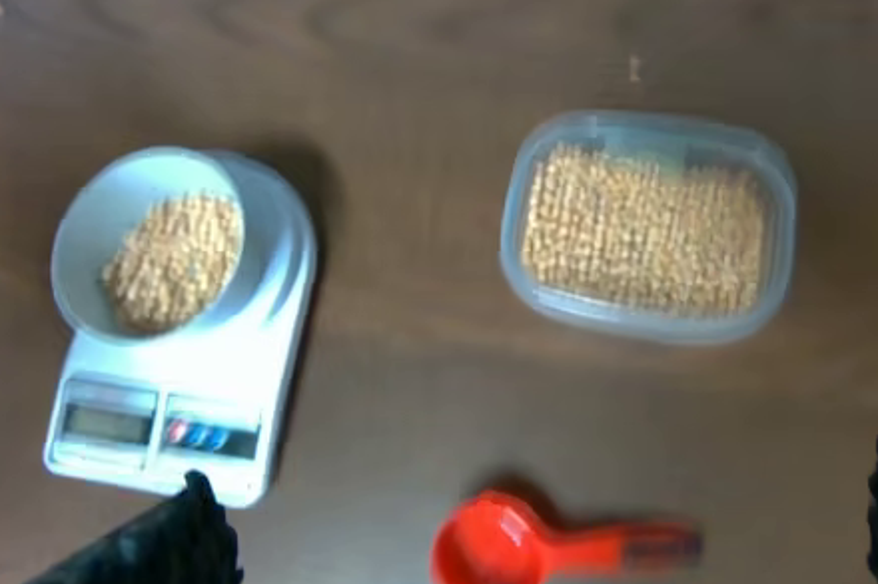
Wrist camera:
How much approach distance remains between the fingertips and the scoop near (x=499, y=551)? No need to be exact.
Approx. 206 mm.
The scale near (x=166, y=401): how far in front of the fingers, along the direction the hand points? No need to be exact.
Approx. 275 mm.
After a 100 mm push forward along its pointing axis, is the end effector still shy of the bowl near (x=681, y=142)? Answer yes or no.
Yes.
Gripper needs to face the scoop near (x=499, y=551). What's the shift across and up/down? No need to be exact.
17 mm to the left, 224 mm down.
Compute the lateral displacement of the bowl near (x=681, y=142) from the center of the fingertips. No need to be exact.
89 mm to the right.
How far is the scale laterally from where the fingertips are? No need to be exact.
235 mm to the left.
